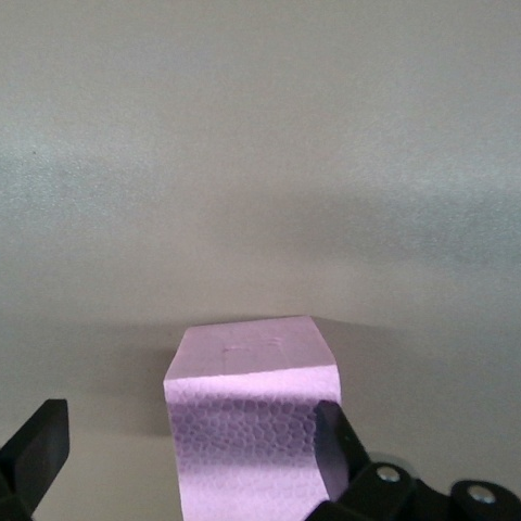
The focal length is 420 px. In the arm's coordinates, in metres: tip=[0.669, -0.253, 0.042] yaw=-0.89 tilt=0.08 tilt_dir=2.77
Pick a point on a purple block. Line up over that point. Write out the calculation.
Purple block: pixel (245, 382)
Going straight down, the gripper lands at: (192, 424)
Error right in the image ≈ 0.022 m
Error up in the image ≈ 0.025 m
Image right, in the arm's axes = (cos(yaw), sin(yaw)) = (cos(-0.89), sin(-0.89)) = (0.629, -0.777)
Image up, in the arm's axes = (-sin(yaw), cos(yaw)) = (0.777, 0.629)
Move = error right × image right + error up × image up = 0.022 × (0.629, -0.777) + 0.025 × (0.777, 0.629) = (0.033, -0.001) m
Target = tip + move = (0.669, -0.253) + (0.033, -0.001) = (0.702, -0.254) m
Distance to move = √(0.033² + (-0.001)²) = 0.033 m
Lined up before the move (within 0.02 m)? 0.033 ≥ 0.02, so no
